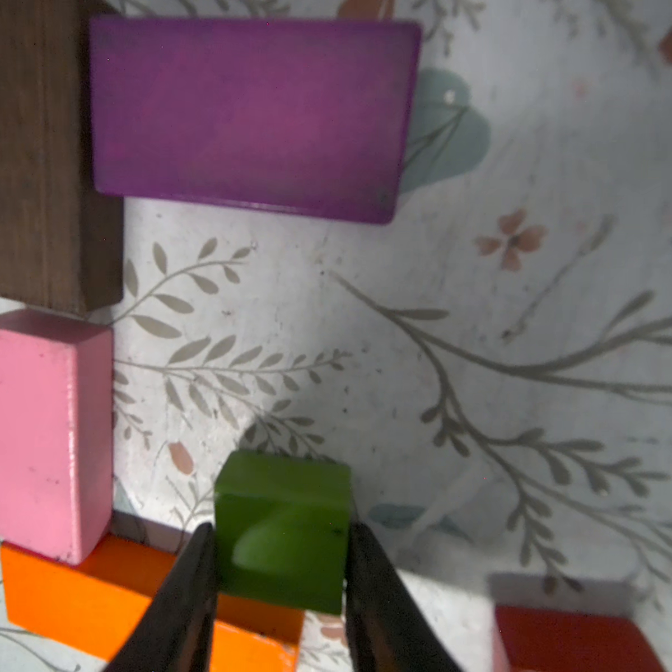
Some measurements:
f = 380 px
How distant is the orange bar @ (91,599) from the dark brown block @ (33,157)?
Approximately 10.7 centimeters
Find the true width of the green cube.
Approximately 3.0 centimeters
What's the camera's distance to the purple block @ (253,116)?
Approximately 6.6 centimeters
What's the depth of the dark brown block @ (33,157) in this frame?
Approximately 7.7 centimeters
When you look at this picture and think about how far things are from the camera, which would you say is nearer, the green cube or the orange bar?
The green cube
